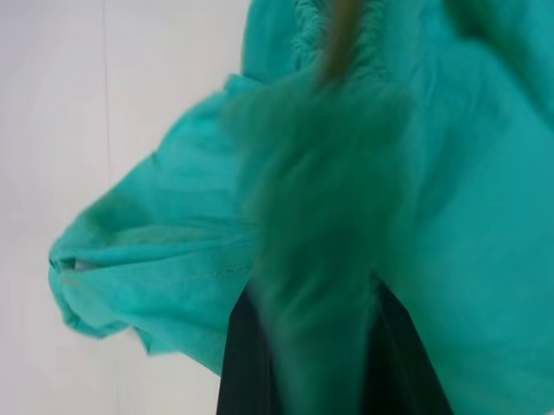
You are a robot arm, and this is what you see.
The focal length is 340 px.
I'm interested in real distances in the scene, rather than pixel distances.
**Question:** What's the distance between point x=131, y=304 and point x=123, y=288?
**Answer:** About 8 mm

**Question:** What's the distance between point x=523, y=60 and point x=164, y=193?
**Answer:** About 160 mm

**Question:** What's the distance between point x=261, y=28 and point x=184, y=155?
**Answer:** About 75 mm

**Question:** Distance from camera to point x=164, y=193: does it exceed 70 mm?
**Answer:** Yes

**Question:** What depth would a depth sensor at the camera report for point x=131, y=304?
**Answer:** About 139 mm

**Question:** i need the depth for point x=123, y=288
**Answer:** About 141 mm

**Question:** quick q: point x=113, y=83 under 210 mm from the cam?
**Answer:** No

